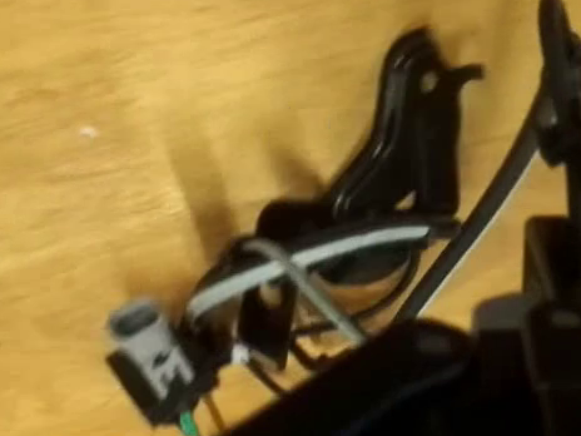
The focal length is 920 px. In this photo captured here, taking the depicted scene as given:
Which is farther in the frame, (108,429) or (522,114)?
(108,429)

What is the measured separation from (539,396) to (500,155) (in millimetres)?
280

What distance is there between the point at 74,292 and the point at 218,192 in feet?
0.253

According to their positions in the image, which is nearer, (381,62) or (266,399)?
(381,62)

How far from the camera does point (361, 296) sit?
0.400m

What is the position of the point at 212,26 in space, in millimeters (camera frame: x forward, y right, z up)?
(353, -28, 72)

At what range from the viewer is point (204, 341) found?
394 mm

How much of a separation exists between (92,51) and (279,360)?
0.141m

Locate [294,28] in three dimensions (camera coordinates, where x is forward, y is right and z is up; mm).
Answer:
(352, 2, 72)

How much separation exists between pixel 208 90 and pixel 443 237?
0.108 m

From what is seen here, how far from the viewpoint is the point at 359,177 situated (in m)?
0.364

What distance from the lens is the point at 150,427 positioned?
43.6 cm

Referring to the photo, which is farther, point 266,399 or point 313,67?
point 266,399

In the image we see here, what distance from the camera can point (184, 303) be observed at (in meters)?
0.406

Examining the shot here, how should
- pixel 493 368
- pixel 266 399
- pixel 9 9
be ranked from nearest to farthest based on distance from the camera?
1. pixel 493 368
2. pixel 9 9
3. pixel 266 399

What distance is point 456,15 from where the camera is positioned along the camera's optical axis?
346 millimetres

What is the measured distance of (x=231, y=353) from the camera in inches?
15.49

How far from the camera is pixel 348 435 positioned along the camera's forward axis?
0.102m

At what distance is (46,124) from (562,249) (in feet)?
0.871

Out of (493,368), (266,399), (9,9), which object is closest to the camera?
(493,368)

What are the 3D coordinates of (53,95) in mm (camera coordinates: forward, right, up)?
(368, -88, 47)

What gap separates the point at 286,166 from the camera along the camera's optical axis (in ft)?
1.237
